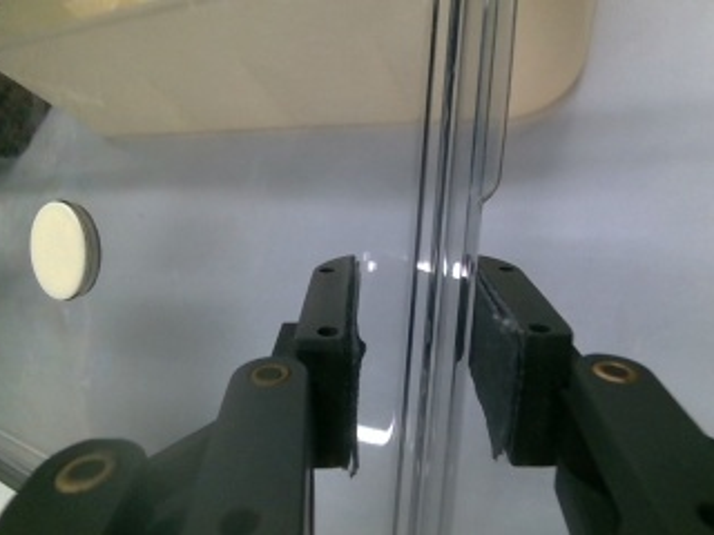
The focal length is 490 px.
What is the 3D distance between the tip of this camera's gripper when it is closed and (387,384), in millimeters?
56

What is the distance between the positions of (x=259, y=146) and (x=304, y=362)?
172mm

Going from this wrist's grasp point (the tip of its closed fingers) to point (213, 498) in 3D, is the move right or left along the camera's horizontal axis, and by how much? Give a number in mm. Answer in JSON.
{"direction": "left", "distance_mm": 27}

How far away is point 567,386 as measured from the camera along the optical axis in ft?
0.234

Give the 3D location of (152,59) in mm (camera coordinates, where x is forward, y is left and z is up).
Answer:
(200, 83, 86)

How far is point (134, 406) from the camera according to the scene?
21.0cm

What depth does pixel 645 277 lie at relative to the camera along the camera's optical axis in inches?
5.28

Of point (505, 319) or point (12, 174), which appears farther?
point (12, 174)

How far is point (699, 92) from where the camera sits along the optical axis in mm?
148

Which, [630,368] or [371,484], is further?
[371,484]

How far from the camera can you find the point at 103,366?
227 millimetres

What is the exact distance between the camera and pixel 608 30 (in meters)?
0.172

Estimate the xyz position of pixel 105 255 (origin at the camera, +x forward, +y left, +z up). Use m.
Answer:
(0.253, 0.129, 0.006)

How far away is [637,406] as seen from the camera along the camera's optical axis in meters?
0.061

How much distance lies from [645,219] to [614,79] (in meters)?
0.056

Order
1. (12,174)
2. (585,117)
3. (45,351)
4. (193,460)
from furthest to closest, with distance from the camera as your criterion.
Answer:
(12,174) > (45,351) > (585,117) > (193,460)

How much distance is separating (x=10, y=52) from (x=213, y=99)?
10.0 cm

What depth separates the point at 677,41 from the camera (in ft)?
0.522

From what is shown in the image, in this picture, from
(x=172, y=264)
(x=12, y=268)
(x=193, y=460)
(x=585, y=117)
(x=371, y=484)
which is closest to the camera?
(x=193, y=460)

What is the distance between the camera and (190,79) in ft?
0.675

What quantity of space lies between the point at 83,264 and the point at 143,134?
0.078 meters

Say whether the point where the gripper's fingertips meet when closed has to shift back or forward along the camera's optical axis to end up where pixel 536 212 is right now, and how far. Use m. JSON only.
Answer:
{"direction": "forward", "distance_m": 0.044}

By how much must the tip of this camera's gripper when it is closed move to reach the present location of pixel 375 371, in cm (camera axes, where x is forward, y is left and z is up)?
(5.1, 0.5, -2.8)

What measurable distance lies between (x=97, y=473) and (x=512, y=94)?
155 millimetres

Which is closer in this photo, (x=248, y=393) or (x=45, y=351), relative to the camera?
(x=248, y=393)

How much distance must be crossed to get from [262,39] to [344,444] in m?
0.146

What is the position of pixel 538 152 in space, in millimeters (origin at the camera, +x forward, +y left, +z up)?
(164, -63, 39)
